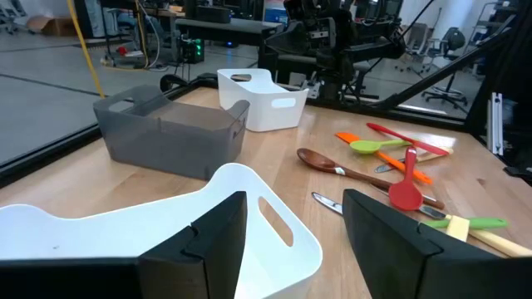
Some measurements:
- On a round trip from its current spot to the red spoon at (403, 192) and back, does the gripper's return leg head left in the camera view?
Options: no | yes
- yes
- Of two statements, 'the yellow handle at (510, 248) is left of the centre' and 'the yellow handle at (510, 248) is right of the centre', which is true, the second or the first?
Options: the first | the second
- the second
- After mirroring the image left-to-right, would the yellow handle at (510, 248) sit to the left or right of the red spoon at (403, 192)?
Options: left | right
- left
